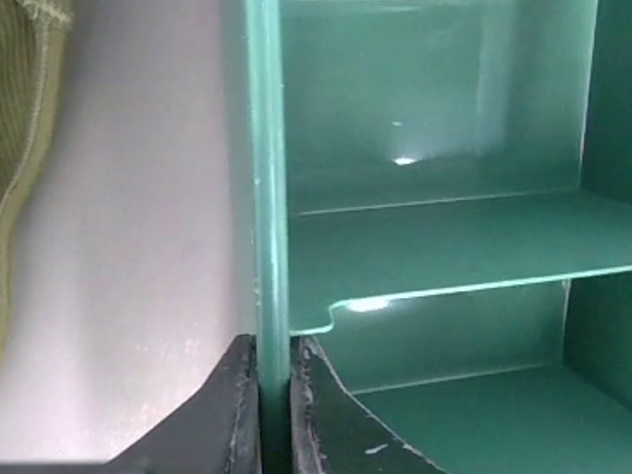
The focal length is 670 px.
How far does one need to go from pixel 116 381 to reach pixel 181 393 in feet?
0.065

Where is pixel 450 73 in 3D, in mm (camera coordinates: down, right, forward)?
(-43, 35, 184)

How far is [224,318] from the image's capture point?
0.195m

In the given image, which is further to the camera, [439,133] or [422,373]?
[422,373]

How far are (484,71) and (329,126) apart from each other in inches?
1.76

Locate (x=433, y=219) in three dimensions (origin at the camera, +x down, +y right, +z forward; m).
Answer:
(-0.004, 0.030, 0.180)

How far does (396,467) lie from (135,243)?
0.398 feet

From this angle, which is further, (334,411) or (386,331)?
(386,331)

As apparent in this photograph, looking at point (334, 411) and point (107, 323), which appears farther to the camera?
point (107, 323)

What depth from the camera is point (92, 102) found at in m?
0.168

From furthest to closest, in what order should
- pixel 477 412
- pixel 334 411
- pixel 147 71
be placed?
1. pixel 477 412
2. pixel 147 71
3. pixel 334 411

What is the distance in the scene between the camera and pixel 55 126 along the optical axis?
6.56 inches

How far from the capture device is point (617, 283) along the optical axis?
0.197 metres

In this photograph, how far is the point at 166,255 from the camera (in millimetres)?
184

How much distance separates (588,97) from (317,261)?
98 mm

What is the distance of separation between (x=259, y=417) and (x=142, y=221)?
87 millimetres

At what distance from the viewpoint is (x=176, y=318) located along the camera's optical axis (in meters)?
0.190

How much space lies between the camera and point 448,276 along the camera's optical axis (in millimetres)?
144

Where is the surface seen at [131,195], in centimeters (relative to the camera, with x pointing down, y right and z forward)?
(-1.1, -4.9, 17.7)

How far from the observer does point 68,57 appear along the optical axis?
164mm

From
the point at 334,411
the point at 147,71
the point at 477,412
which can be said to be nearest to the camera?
the point at 334,411

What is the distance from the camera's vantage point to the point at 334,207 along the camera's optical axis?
18.7cm

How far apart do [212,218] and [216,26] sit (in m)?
0.050
